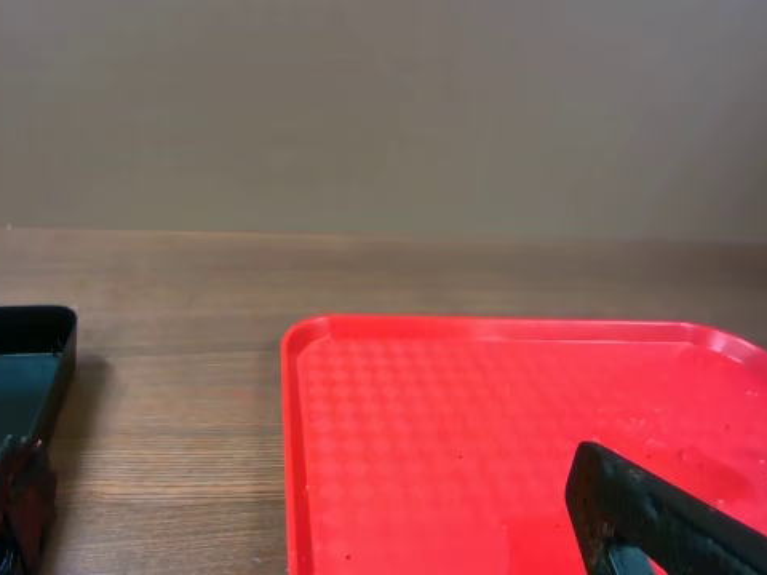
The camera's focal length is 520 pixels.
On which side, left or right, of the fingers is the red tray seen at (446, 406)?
Right
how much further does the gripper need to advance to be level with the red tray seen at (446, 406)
22.3 centimetres
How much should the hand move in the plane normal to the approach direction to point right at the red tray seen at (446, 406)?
9.6 centimetres to the right, 16.4 centimetres down
